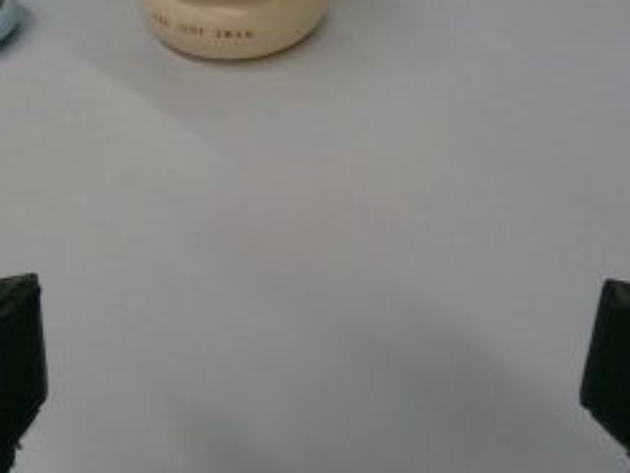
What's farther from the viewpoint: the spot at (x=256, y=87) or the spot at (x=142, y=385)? The spot at (x=256, y=87)
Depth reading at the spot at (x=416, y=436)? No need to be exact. 169 mm
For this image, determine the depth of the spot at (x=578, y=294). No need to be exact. 204 mm
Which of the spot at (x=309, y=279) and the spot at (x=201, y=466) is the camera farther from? The spot at (x=309, y=279)
